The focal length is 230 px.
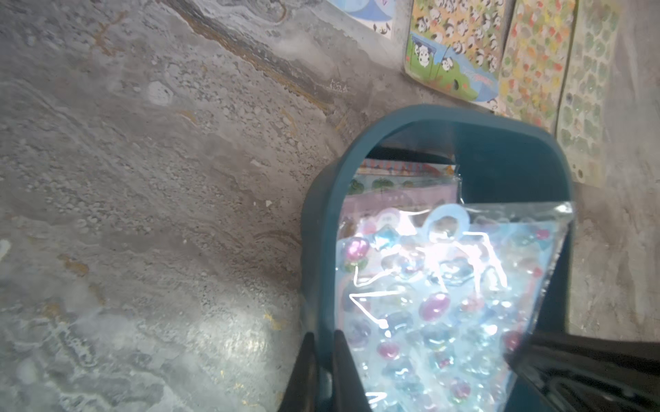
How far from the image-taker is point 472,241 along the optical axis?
0.393 feet

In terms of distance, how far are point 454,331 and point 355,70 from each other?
0.507 feet

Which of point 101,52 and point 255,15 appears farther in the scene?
point 255,15

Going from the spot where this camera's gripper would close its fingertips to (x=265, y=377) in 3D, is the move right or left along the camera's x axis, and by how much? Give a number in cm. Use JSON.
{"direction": "left", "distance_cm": 3.5}

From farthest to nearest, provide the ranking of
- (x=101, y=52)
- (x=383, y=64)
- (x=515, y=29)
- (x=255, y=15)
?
(x=515, y=29)
(x=383, y=64)
(x=255, y=15)
(x=101, y=52)

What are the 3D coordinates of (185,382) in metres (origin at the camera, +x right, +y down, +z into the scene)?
(-0.073, 0.085, 0.121)

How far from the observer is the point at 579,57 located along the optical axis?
9.58 inches

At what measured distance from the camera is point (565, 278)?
123 mm

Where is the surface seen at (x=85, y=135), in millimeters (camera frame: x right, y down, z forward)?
(-103, -30, 99)

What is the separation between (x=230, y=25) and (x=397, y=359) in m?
0.18

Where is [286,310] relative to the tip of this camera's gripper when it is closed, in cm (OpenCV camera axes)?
(-2.3, 0.6, 4.4)

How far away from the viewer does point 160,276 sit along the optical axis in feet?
0.37

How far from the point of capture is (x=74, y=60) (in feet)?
0.32

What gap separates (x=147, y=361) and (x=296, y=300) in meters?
0.08

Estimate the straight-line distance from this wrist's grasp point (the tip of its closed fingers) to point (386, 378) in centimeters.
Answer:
5.5

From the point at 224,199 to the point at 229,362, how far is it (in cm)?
8.5

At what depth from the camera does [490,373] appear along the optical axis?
13.3 centimetres

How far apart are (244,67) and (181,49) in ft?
0.09

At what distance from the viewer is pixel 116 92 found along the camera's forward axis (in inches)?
4.03

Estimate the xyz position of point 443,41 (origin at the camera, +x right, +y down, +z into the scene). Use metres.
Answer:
(0.088, -0.117, 0.170)

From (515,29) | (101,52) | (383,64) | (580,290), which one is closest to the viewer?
(101,52)

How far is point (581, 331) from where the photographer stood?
298mm

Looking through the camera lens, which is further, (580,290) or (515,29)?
(580,290)

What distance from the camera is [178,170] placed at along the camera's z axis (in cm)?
11.3

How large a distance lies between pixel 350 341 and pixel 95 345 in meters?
0.12

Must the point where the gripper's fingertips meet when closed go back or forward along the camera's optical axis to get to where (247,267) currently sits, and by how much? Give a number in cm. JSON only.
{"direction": "forward", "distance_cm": 3.4}
